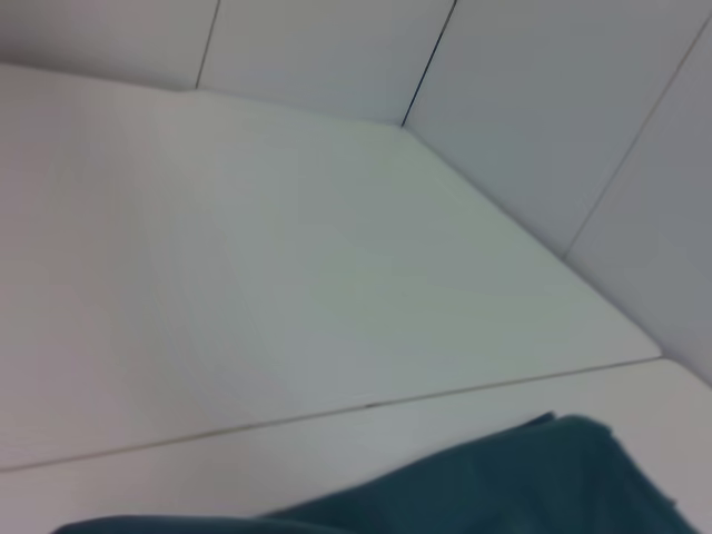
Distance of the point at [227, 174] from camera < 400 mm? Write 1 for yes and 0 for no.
0

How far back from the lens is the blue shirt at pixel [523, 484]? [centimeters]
About 51 cm

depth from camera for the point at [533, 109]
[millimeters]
About 977 mm

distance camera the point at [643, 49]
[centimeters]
About 85 cm

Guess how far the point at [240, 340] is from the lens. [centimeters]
About 53 cm

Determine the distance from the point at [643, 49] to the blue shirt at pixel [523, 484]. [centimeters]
About 60 cm

